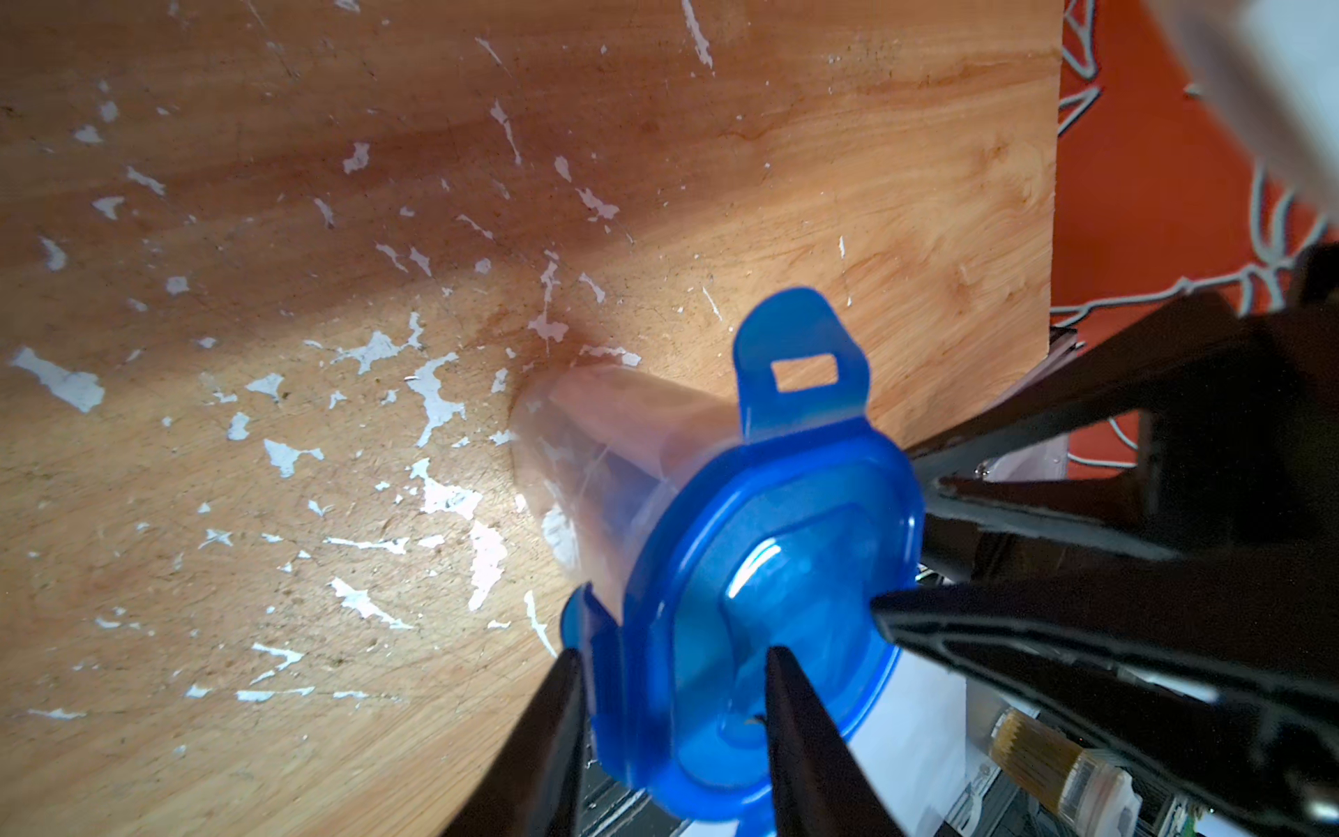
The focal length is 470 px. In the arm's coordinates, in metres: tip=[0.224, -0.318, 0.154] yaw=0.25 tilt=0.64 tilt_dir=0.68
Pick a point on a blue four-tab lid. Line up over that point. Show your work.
Blue four-tab lid: pixel (769, 578)
Where the gripper would land: (677, 670)
Gap right in the picture ≈ 0.022 m
Gap up in the picture ≈ 0.014 m
Picture right, in the arm's axes = (cos(yaw), sin(yaw)) = (cos(0.25), sin(0.25)) = (0.969, 0.247)
Picture up, in the arm's axes = (-sin(yaw), cos(yaw)) = (-0.247, 0.969)
Move = gap right × picture right + gap up × picture up = 0.022 × (0.969, 0.247) + 0.014 × (-0.247, 0.969) = (0.018, 0.019) m
New position = tip + move = (0.224, -0.318) + (0.018, 0.019) = (0.242, -0.299) m
Distance to move = √(0.018² + 0.019²) = 0.026 m
Lined up to begin with (within 0.02 m)? 0.026 ≥ 0.02, so no
